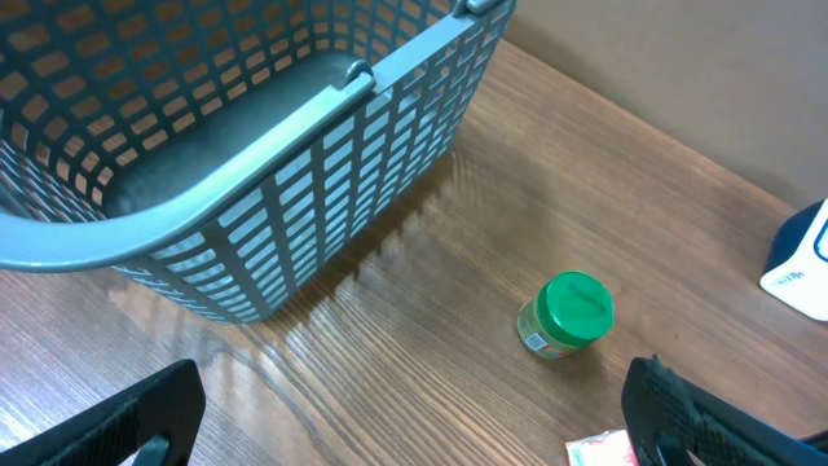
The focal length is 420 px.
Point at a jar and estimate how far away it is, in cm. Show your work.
Position in the image: (567, 316)
Edges: (524, 343), (605, 289)
Size in pixels = sqrt((605 - 524)^2 + (343 - 289)^2) = 97 px
True size ≈ 9.5 cm
Depth = focal length * true size / size in pixels = 420 * 9.5 / 97 = 41.1 cm
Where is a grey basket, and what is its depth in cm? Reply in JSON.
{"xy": [223, 124], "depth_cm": 50.6}
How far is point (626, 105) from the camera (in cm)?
64.6
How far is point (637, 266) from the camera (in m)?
0.51
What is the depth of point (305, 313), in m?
0.43
